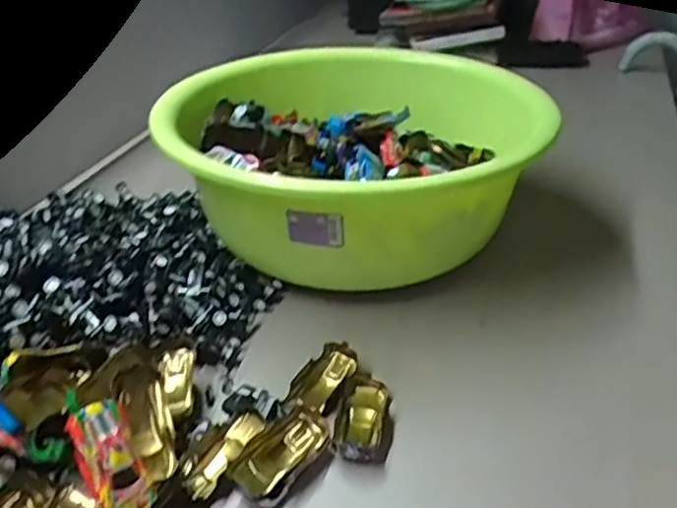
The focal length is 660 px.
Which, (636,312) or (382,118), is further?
(382,118)

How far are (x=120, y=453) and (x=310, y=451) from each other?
110 millimetres

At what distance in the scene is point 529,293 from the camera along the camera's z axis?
1.826 feet

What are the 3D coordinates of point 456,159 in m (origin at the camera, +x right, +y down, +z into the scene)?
(0.107, -0.085, 0.595)

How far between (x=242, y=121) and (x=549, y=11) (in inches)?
26.66

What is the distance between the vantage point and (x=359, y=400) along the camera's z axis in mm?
425

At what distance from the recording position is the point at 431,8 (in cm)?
100.0

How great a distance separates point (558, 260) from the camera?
0.58 metres

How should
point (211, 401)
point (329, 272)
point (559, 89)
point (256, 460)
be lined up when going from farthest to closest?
point (559, 89) → point (329, 272) → point (211, 401) → point (256, 460)

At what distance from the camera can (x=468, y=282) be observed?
535mm

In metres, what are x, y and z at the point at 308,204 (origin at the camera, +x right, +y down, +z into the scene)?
(-0.020, -0.033, 0.441)

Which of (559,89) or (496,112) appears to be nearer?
(496,112)

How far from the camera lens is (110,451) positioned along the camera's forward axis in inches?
13.13

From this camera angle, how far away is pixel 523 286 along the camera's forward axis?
55.7 cm

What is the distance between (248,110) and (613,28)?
789mm

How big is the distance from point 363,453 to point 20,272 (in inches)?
10.67

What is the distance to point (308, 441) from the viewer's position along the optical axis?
1.299 feet

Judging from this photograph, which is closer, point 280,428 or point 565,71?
point 280,428

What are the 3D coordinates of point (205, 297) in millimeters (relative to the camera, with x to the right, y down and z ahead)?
(-101, 33, 495)

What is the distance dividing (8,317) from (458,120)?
1.404ft

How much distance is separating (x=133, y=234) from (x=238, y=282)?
0.321 ft

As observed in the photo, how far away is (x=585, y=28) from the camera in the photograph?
1.06 metres

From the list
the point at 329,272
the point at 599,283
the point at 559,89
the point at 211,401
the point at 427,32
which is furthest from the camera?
the point at 559,89
